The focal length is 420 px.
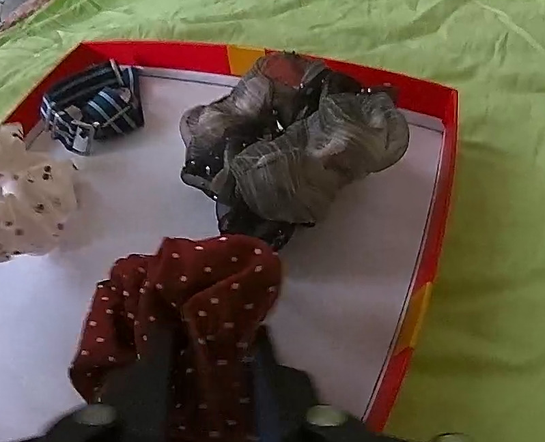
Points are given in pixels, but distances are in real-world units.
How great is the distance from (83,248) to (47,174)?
0.042 metres

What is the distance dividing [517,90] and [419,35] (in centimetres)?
8.3

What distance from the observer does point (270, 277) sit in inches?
4.44

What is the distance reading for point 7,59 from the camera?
34.7 centimetres

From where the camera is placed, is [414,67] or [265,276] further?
[414,67]

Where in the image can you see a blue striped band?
[93,107]

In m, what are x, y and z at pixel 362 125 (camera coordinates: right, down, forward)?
(0.033, -0.034, 0.147)

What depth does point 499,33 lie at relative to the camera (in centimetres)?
25.8

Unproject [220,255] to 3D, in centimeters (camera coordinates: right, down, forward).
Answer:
(-1.4, 0.9, 11.3)

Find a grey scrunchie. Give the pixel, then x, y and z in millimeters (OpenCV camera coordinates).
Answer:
(295, 144), at (8, -26, 142)

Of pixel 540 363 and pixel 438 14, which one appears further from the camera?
pixel 438 14

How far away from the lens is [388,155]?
151mm

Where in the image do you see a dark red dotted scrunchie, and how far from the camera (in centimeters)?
(199, 301), 10.6 centimeters

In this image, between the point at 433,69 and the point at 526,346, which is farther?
the point at 433,69

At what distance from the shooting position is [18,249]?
175 mm

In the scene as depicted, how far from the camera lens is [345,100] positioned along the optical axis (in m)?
0.155

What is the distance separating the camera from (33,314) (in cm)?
17.7

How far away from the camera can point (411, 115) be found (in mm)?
217

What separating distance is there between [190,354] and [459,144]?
0.590 ft

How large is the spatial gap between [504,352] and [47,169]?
0.224 meters
